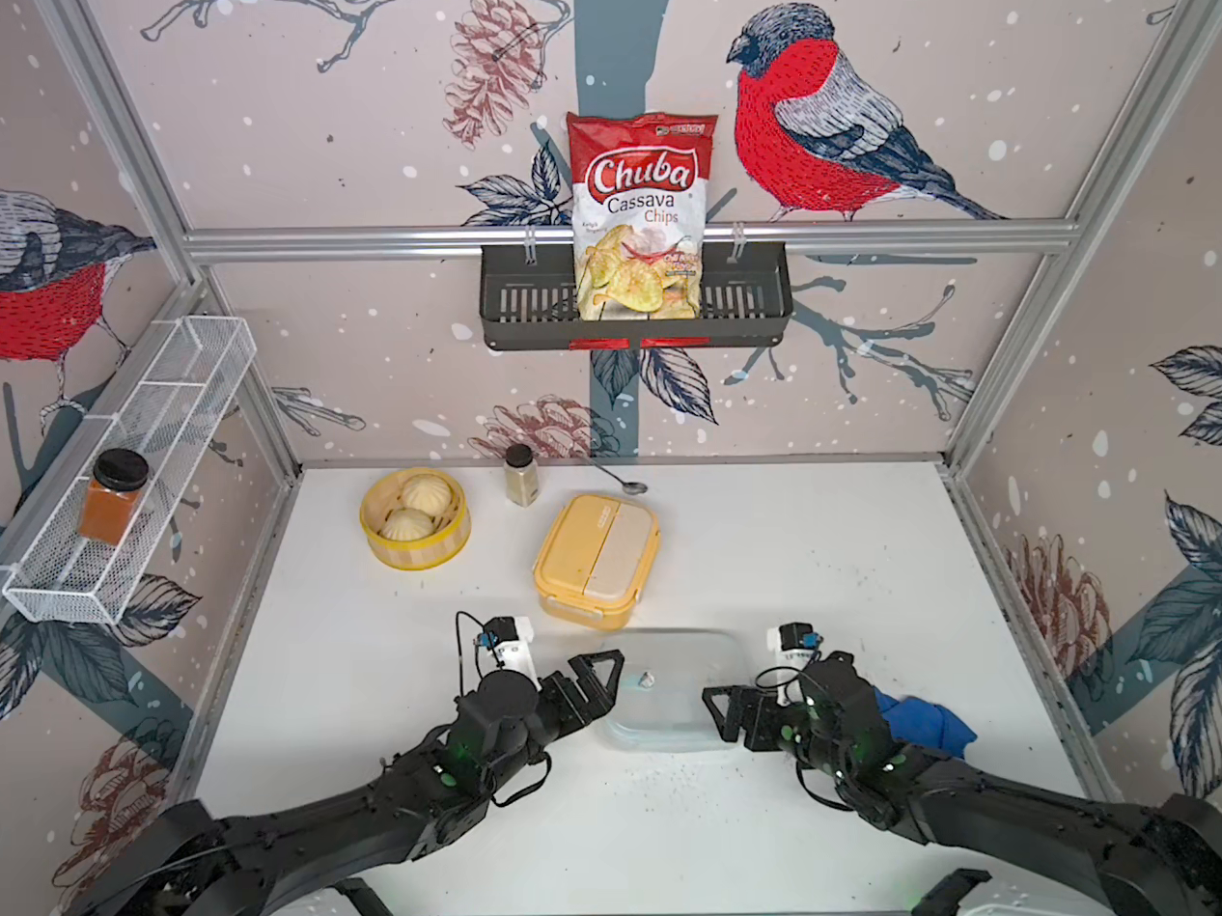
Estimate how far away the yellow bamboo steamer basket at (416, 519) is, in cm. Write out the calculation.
True size ~ 17.2 cm
Endpoints: (416, 467), (416, 571)
Size in the image = 571 - 467 = 104 px
Focal length ~ 700 px
Distance = focal length * true size / size in the image = 700 * 17.2 / 104 = 115.8 cm
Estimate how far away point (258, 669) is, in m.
0.980
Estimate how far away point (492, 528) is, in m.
1.175
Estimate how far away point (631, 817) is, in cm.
85.9
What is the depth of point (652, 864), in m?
0.820
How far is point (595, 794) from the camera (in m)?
0.875
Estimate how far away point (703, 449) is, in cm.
127.0
